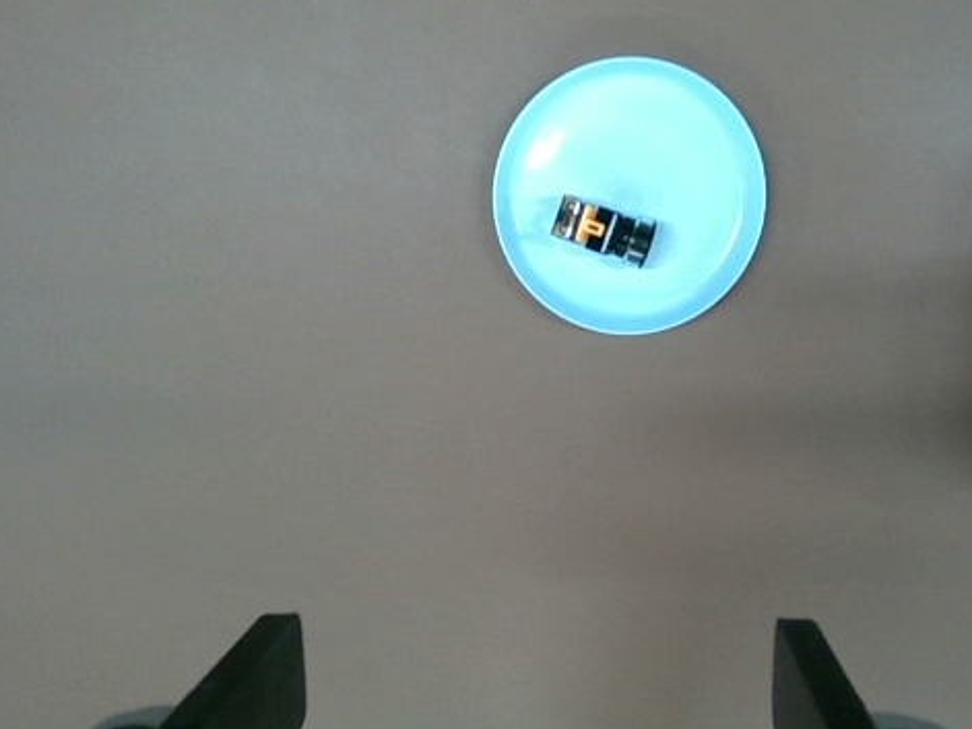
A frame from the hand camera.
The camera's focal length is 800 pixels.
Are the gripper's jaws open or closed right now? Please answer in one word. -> Open
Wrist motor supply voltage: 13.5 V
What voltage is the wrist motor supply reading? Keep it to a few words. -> 13.5 V
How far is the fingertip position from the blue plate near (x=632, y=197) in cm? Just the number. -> 43
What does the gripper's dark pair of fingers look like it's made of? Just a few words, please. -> Possibly black plastic or rubber
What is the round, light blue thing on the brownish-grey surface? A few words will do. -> A plate
